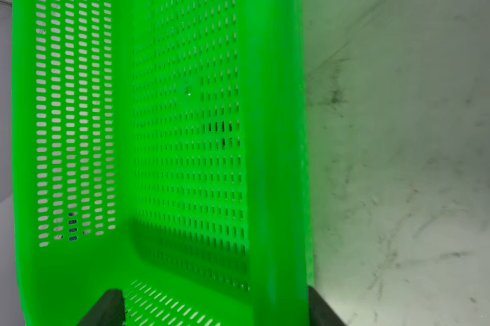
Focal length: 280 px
* **measured fingertip distance to the green basket at <158, 107> (mm):** 160
